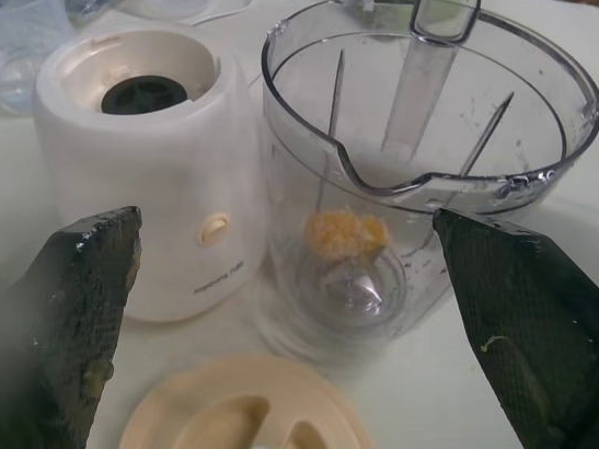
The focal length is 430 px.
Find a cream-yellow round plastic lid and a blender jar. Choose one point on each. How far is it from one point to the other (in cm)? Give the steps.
Cream-yellow round plastic lid: at (252, 400), depth ≈ 22.7 cm
Blender jar: at (410, 106), depth ≈ 23.6 cm
Difference in the image plane ≈ 18.0 cm
Depth difference = 23.6 - 22.7 = 0.9 cm
Total distance = sqrt(difference in the image plane^2 + depth difference^2) = sqrt(18.0^2 + 0.9^2) = 18.0 cm
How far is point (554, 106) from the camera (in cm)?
17.1
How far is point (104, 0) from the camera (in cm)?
54.7
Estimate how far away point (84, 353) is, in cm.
6.7
